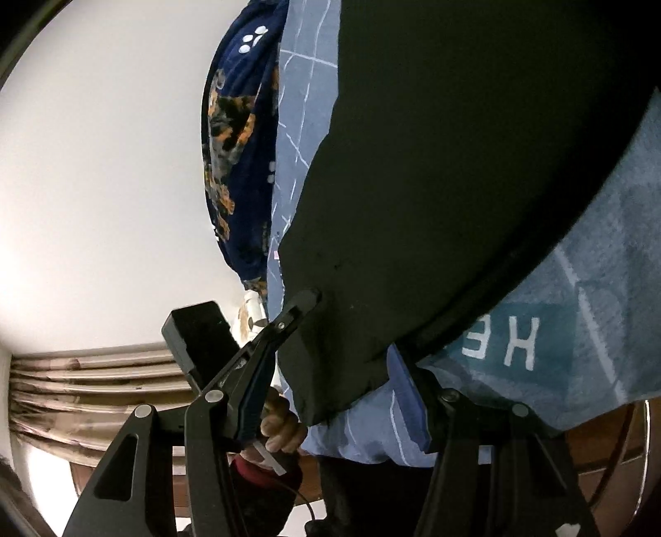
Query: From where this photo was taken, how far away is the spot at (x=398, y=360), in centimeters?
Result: Maybe 10.5 centimeters.
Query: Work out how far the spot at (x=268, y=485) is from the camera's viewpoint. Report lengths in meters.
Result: Somewhere near 0.253 meters.
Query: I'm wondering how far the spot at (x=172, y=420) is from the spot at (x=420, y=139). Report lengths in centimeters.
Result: It's about 14.6 centimeters.
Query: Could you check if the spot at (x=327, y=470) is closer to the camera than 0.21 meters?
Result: No
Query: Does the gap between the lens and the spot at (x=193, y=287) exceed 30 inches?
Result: Yes
